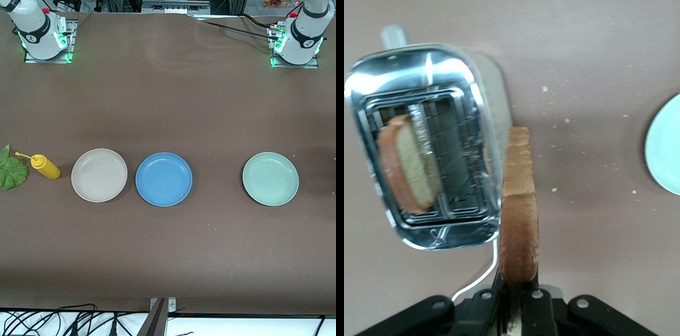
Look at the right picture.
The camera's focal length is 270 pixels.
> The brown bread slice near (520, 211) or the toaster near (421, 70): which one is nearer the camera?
It looks like the brown bread slice is nearer.
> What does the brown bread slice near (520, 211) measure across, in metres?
Just about 0.019 m.
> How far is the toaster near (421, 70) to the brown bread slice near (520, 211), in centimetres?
Approximately 21.8 cm.
